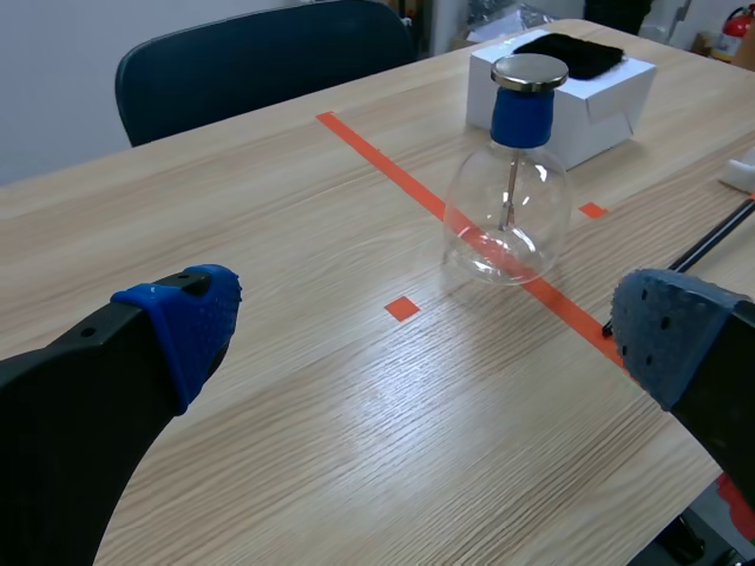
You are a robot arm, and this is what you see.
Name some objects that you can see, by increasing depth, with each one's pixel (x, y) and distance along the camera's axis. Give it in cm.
1. clear glass jar: [507, 212], 31.9 cm
2. black stick: [729, 224], 37.7 cm
3. white cardboard box: [591, 117], 44.7 cm
4. black cloth: [585, 60], 46.4 cm
5. dark blue chair: [179, 81], 58.3 cm
6. white object: [509, 24], 221.6 cm
7. white object: [727, 46], 245.5 cm

